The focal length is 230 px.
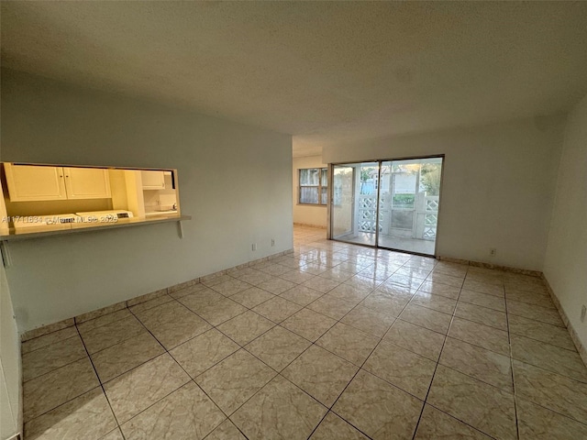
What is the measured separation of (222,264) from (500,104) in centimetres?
430

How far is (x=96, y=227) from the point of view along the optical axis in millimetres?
2240

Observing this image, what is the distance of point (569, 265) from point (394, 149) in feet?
9.87

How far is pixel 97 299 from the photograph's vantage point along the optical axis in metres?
2.46

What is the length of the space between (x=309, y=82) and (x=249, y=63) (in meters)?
0.63

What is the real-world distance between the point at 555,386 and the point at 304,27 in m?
2.95

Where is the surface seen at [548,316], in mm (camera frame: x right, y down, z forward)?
(2672, 1016, 2387)

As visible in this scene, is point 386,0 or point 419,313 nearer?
point 386,0

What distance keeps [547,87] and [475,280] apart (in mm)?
2453

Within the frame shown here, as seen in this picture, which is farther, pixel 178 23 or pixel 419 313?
pixel 419 313

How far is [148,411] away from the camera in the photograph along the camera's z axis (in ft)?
4.64

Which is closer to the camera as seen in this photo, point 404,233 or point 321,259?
point 321,259

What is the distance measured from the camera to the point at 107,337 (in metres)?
2.12

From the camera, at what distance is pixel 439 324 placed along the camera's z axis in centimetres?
226

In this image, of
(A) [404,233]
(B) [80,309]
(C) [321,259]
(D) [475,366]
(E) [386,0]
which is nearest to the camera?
(E) [386,0]

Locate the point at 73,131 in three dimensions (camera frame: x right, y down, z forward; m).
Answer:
(-2.11, -0.85, 2.18)

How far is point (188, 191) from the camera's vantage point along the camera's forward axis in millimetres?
3100

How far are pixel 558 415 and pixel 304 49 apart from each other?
114 inches

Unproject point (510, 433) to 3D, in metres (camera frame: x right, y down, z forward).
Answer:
(1.21, 1.19, 1.27)

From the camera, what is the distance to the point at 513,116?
328 centimetres

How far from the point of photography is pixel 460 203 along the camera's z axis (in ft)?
13.0

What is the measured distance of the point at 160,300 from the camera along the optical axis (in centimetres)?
282

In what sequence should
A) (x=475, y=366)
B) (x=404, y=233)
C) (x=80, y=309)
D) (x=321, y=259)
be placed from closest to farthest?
(x=475, y=366) < (x=80, y=309) < (x=321, y=259) < (x=404, y=233)
